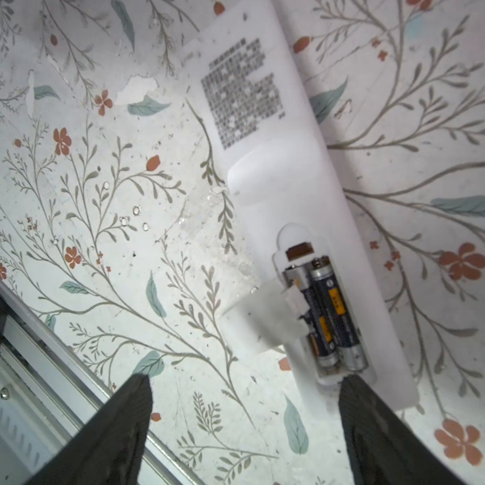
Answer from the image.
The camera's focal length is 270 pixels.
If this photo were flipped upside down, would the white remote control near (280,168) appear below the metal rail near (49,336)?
yes
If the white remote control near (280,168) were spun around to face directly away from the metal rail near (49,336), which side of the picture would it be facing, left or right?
right
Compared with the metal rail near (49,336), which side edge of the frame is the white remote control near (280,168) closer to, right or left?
right
